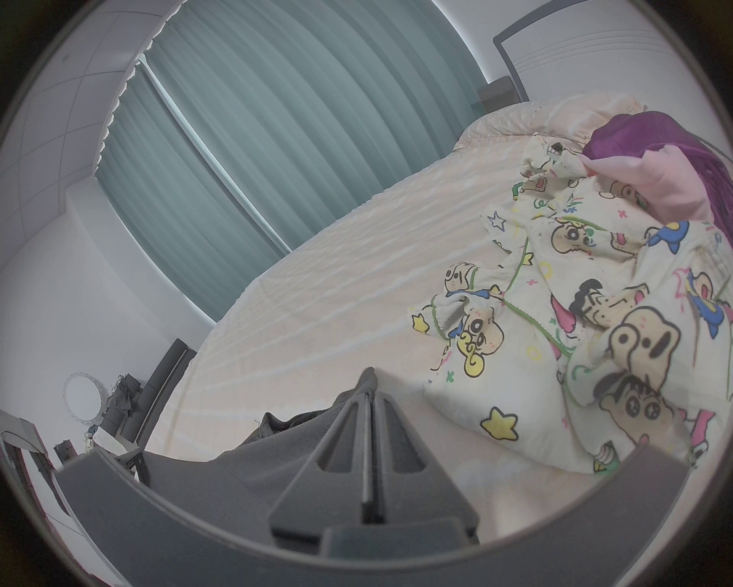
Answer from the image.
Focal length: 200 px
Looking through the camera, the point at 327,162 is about 113.0 cm away.
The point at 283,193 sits 125.7 cm from the camera.
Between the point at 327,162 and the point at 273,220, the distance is 59.6 cm.
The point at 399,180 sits 118.9 cm from the camera.
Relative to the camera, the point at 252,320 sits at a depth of 60.4 cm.
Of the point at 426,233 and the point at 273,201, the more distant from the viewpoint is the point at 273,201.
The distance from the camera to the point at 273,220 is 138.0 cm.
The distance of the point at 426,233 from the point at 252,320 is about 59.0 cm.
